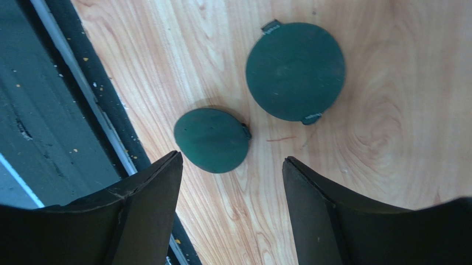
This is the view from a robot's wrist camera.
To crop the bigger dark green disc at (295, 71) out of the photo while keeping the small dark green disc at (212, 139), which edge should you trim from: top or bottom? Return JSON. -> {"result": "top"}
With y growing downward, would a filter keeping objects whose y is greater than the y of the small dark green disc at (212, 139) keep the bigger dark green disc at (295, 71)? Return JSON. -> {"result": "no"}
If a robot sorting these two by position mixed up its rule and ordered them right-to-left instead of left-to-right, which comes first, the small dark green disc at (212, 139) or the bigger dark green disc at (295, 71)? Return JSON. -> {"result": "the bigger dark green disc"}
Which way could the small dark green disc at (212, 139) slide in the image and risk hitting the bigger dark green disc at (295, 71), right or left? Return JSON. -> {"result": "right"}
